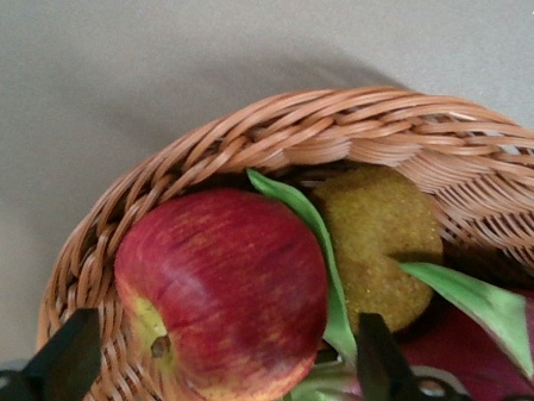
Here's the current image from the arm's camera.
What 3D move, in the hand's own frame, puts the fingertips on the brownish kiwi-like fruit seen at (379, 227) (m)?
right 0.055, then up 0.039, then forward 0.010

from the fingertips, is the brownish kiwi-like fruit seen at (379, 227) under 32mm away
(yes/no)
no

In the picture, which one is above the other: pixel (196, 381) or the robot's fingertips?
the robot's fingertips

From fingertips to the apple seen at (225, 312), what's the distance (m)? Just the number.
0.042

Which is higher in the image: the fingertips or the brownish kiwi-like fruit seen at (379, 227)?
the brownish kiwi-like fruit seen at (379, 227)

